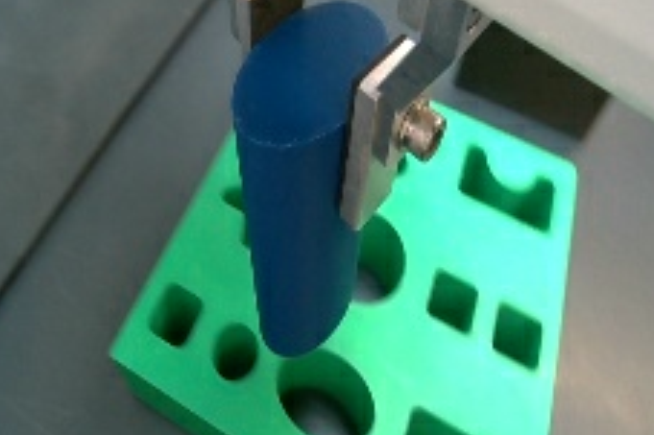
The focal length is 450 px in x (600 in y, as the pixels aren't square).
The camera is 288 mm above the table.
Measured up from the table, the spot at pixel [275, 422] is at 49 mm.
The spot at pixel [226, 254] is 49 mm above the table.
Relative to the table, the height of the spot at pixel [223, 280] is 49 mm.
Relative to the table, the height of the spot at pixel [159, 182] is 0 mm.
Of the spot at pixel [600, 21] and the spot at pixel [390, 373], the spot at pixel [390, 373] is lower.
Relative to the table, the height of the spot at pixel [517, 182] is 49 mm.
